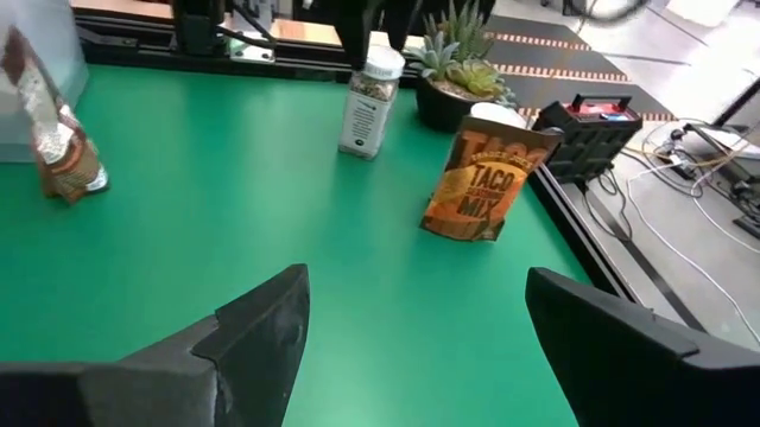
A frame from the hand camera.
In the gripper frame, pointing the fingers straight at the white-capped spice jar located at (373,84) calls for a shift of 2.1 cm left and 4.4 cm up.
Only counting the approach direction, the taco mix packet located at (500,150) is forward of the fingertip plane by 20.5 cm.
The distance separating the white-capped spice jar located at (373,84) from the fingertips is 28.7 cm.
